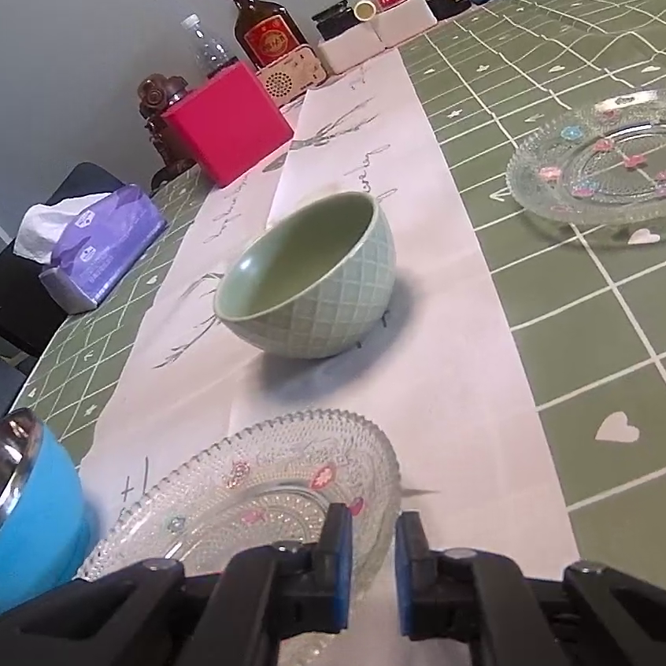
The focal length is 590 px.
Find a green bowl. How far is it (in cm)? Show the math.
Pixel: (320, 312)
Edges: (254, 345), (382, 211)
Size in the image = sqrt((382 - 254)^2 + (345 - 211)^2) = 185 px
Actual size ≈ 8.7 cm
Depth = focal length * actual size / size in the image = 590 * 8.7 / 185 = 27.7 cm
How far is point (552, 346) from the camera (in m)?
0.232
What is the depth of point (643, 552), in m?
0.155
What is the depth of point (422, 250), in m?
0.333
